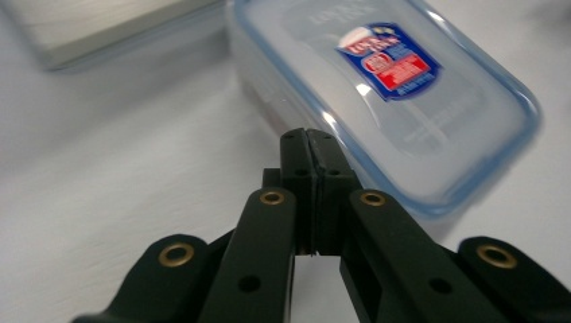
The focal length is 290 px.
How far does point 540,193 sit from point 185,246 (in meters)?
0.195

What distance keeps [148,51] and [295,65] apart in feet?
0.274

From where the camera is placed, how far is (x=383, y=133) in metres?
0.151

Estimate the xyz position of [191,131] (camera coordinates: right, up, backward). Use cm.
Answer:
(-4.7, 1.5, -14.7)

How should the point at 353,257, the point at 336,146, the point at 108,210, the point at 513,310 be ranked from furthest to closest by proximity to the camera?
the point at 108,210, the point at 336,146, the point at 353,257, the point at 513,310

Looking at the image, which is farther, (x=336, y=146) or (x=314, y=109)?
(x=314, y=109)

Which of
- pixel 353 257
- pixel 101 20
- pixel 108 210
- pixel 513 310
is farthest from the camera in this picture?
pixel 101 20

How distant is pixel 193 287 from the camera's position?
0.053 m

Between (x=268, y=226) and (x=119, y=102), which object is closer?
(x=268, y=226)

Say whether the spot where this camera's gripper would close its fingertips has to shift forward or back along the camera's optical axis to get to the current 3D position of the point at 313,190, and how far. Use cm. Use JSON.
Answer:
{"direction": "back", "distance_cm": 2.8}

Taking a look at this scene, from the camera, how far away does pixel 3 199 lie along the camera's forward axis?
0.120 metres

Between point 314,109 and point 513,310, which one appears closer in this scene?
point 513,310

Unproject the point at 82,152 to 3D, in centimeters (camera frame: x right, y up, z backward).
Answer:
(-9.3, 0.4, -13.3)

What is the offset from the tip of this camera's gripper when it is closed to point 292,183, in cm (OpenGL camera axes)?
(-0.8, -0.4, 2.8)

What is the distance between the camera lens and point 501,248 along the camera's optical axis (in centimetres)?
6.1

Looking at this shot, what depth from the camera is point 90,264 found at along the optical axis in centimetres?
11.4

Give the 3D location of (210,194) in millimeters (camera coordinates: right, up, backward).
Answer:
(-35, -15, -135)

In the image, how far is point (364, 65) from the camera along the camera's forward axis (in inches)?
6.64

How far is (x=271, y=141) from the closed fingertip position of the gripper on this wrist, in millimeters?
46

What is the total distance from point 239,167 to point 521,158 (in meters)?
0.167

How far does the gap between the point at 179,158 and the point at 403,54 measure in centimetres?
14.2

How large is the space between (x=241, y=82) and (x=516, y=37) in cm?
22.3

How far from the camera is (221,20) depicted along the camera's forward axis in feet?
0.605

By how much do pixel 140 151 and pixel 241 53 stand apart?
8.3 cm

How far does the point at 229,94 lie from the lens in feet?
0.528

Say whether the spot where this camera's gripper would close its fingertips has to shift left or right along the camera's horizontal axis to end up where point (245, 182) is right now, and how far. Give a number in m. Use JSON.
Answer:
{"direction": "left", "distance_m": 0.029}

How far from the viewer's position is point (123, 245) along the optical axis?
11.9cm
